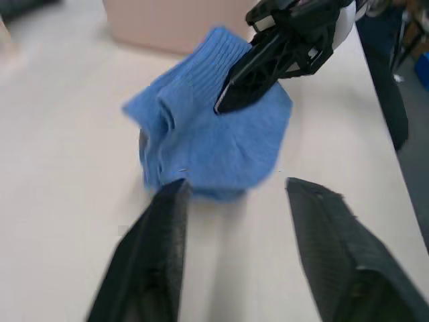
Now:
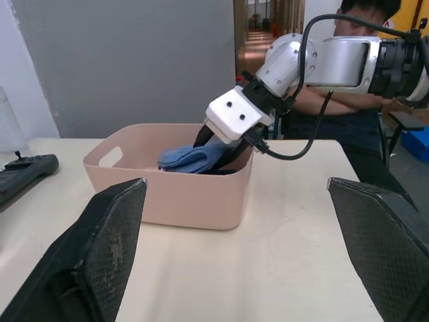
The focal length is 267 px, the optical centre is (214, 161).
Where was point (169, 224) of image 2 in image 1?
[172, 54]
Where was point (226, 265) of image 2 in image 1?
hidden
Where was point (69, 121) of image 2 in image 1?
out of view
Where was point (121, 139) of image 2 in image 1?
out of view
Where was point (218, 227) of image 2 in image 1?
hidden
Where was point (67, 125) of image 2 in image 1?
out of view
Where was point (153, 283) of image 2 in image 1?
hidden
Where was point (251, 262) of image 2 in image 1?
hidden
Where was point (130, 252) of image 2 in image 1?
on the gripper
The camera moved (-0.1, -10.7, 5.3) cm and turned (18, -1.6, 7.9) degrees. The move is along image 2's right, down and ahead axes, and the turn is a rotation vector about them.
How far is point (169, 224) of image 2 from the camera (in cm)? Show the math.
In image 1: (172, 54)
Lens distortion: small
With the camera's turn undone = (172, 54) rotated by (-18, 1.6, -7.9) degrees = (174, 149)
Parallax in y = 149 - 224 = -75 px
Pixels from centre = 149 - 161 = -12 px
Depth = (focal length * move down - pixels from centre * move ahead) / parallax = (267 * (-10.7) - (-12) * 5.3) / (-75) = (-2856.9 - (-63.6)) / (-75) = -2793.3 / (-75) = 37.2 cm
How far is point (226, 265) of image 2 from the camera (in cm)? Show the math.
In image 1: hidden, so can't triangulate
Depth by eye: about 31.2 cm
